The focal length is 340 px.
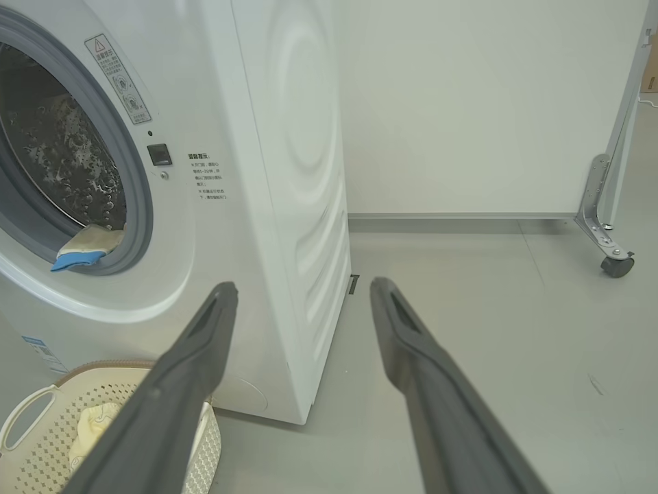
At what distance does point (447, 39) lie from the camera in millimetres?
794

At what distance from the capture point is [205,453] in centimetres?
46.3

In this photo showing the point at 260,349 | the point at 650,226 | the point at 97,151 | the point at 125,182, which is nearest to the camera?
the point at 125,182

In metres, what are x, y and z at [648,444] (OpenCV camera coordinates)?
(0.486, 0.300, 0.514)

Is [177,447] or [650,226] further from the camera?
[650,226]

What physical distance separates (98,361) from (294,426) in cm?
35.8

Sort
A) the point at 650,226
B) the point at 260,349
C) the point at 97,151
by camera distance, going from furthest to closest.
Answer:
the point at 650,226 → the point at 97,151 → the point at 260,349

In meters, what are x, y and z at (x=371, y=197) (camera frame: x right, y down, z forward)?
(0.128, -0.147, 1.030)

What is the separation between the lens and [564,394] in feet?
1.968

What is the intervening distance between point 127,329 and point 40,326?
23.2 cm

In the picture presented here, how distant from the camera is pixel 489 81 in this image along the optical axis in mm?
830

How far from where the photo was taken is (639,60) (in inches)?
30.25

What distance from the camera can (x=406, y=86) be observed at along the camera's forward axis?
0.858 metres

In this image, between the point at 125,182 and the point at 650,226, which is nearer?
the point at 125,182

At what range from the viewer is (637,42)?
750mm

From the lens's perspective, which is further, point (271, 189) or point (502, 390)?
point (502, 390)

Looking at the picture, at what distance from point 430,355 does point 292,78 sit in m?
0.415

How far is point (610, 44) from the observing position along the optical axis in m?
0.760

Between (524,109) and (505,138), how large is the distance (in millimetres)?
76

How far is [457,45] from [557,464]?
0.845m

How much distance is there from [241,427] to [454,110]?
34.04 inches

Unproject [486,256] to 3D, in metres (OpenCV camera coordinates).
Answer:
(0.436, 0.026, 0.960)

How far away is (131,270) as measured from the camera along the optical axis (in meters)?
0.467
